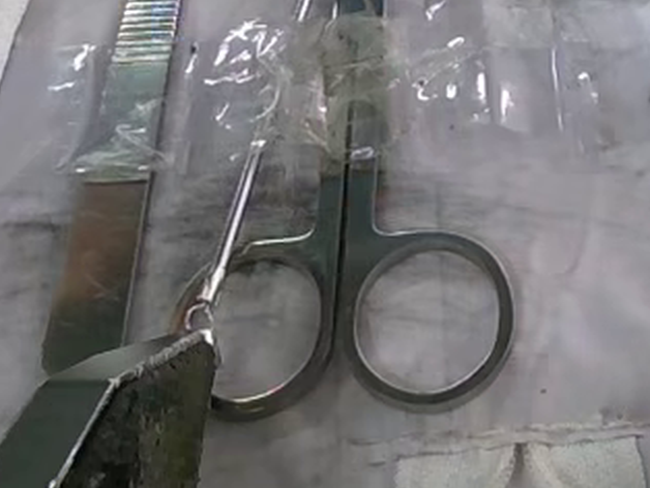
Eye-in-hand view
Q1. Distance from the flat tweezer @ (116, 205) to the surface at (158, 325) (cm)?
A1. 2.2 centimetres.

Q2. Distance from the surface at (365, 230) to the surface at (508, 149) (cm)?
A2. 2.5 centimetres.

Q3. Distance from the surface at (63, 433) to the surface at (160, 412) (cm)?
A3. 1.4 centimetres.

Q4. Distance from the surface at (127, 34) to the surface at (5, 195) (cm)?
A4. 3.7 centimetres.

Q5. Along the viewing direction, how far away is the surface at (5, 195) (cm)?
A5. 13.0 centimetres.

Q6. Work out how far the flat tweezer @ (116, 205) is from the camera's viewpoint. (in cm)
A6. 12.5 centimetres.

